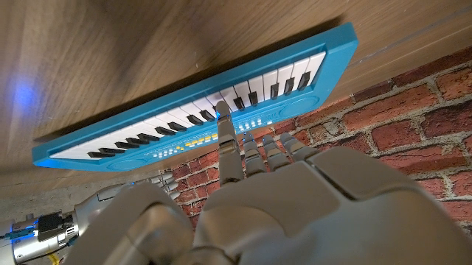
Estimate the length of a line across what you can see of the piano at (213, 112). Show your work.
Actual span ~ 42.5 cm
Edge pixels: (72, 169), (350, 58)
Span in the image = sqrt((350 - 72)**2 + (169 - 58)**2) = 299 px
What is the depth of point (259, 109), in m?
0.24
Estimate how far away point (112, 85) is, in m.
0.17
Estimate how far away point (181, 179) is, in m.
1.03
